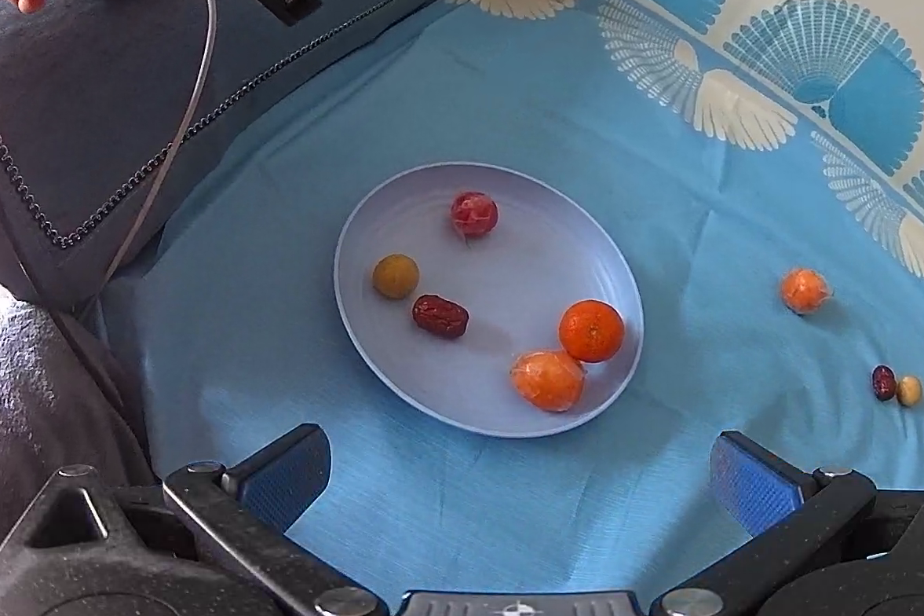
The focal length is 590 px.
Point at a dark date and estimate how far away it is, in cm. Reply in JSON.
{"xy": [438, 317], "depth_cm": 32.8}
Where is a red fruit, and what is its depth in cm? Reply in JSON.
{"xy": [473, 213], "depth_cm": 37.3}
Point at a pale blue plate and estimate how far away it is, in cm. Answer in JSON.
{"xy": [378, 209], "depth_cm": 35.4}
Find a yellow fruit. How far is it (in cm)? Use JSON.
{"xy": [395, 276], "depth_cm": 33.2}
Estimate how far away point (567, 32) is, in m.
0.587
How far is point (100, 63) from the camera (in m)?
0.220
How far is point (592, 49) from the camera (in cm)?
58.1
